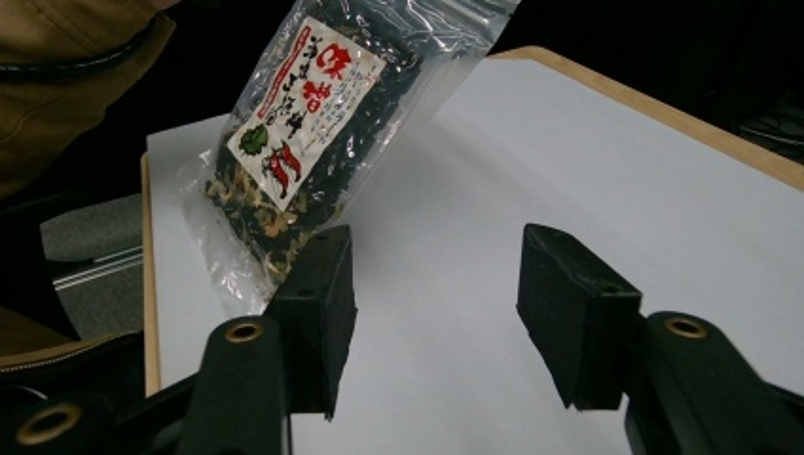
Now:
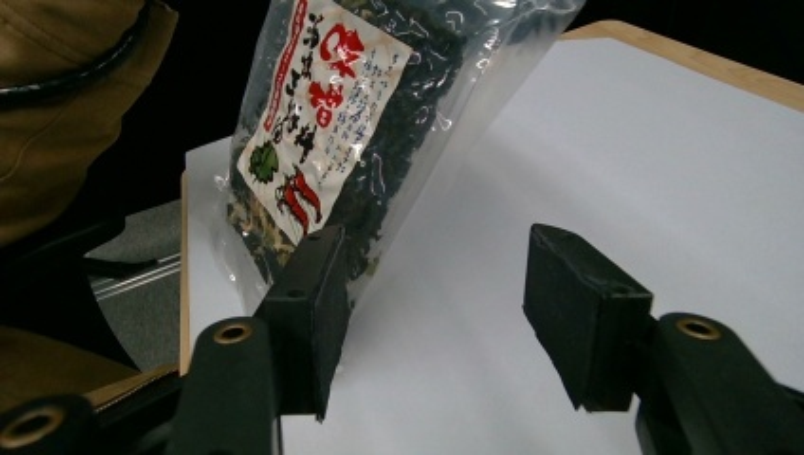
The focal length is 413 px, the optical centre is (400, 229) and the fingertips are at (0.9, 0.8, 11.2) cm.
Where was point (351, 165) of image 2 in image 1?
[331, 138]
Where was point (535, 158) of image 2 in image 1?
[473, 145]
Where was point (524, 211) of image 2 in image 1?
[470, 186]
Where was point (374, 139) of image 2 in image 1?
[351, 121]
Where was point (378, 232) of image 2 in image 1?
[345, 185]
